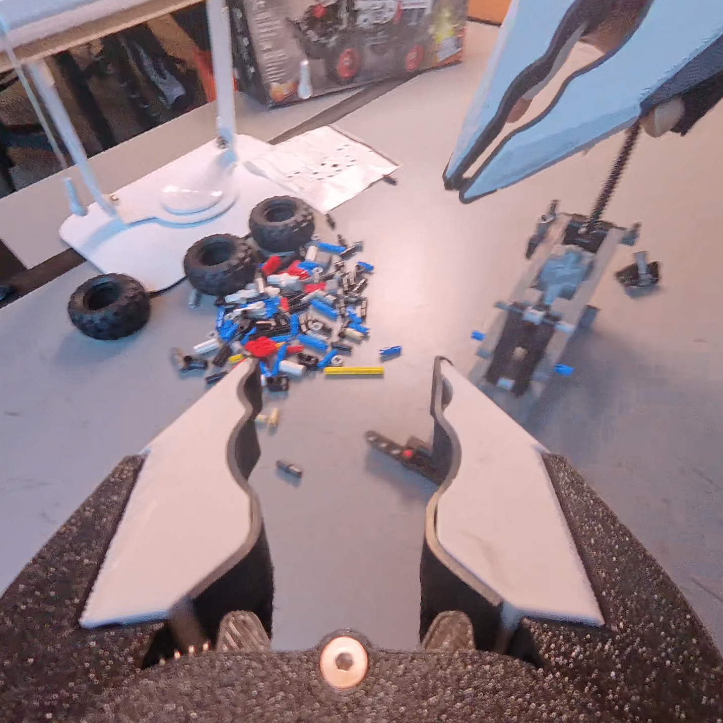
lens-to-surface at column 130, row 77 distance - 1.573 m
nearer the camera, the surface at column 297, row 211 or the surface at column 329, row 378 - The surface at column 329, row 378
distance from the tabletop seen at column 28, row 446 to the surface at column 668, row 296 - 0.442 m
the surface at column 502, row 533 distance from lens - 0.072 m
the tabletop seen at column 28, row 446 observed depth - 0.251 m
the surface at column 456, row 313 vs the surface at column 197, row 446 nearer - The surface at column 197, row 446
